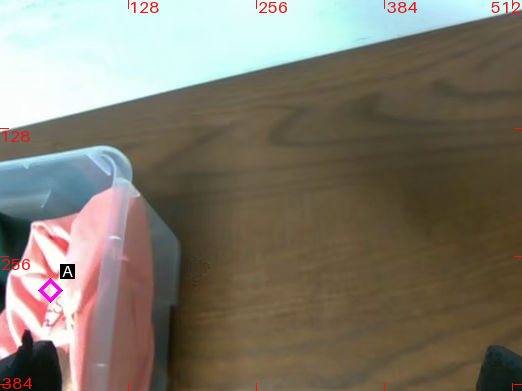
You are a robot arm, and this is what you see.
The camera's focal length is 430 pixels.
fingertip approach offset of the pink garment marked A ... 189 mm
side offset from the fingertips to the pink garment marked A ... 161 mm left
